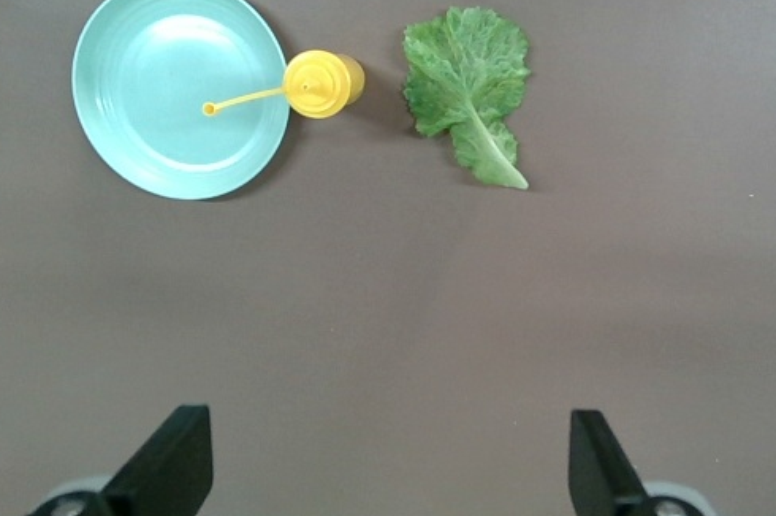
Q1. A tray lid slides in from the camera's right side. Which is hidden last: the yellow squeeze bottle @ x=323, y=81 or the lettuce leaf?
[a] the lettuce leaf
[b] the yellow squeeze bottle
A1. [b] the yellow squeeze bottle

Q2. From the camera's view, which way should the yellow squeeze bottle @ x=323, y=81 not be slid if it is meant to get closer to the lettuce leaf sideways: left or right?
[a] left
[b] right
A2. [a] left

